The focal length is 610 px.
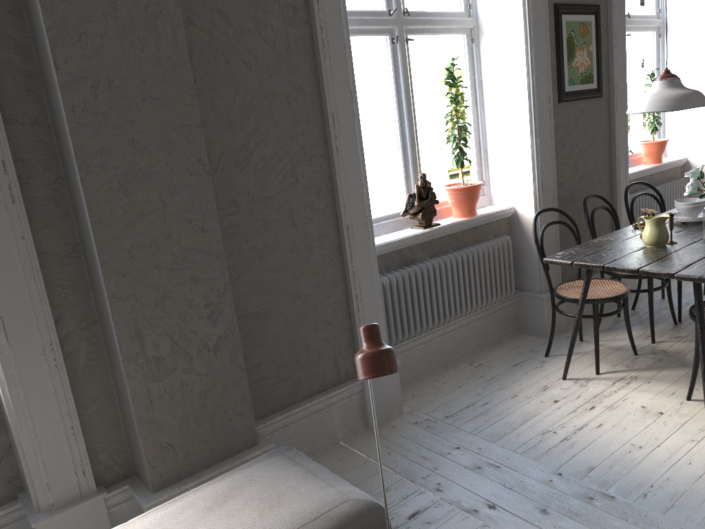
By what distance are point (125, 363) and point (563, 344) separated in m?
2.79

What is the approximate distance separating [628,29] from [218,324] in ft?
14.8

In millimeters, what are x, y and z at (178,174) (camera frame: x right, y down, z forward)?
(-746, -335, 2273)

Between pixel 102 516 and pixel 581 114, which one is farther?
pixel 581 114

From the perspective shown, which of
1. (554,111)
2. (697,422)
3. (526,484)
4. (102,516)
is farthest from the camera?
(554,111)

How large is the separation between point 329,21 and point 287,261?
1.13 meters

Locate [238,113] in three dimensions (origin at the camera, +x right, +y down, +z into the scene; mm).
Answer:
(-601, -647, 2611)

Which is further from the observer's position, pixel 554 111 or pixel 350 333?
pixel 554 111

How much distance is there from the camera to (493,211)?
400cm

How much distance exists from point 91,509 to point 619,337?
320 cm

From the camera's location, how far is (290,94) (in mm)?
2762

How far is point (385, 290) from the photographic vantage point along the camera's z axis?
3.43m

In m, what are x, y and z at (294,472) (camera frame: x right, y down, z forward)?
(-0.28, 0.70, 2.04)

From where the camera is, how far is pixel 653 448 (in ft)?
9.03

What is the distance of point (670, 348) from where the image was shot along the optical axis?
3758 millimetres

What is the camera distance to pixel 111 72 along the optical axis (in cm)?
209

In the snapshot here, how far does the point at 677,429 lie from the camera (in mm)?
2876

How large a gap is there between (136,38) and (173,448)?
1.52 m

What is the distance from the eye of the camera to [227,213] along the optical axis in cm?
263

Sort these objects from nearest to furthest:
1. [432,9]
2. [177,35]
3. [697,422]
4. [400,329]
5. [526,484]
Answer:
[177,35]
[526,484]
[697,422]
[400,329]
[432,9]

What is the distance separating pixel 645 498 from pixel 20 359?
2.42 meters

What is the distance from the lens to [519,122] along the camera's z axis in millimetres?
3916

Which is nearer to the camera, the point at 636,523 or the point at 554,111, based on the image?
the point at 636,523
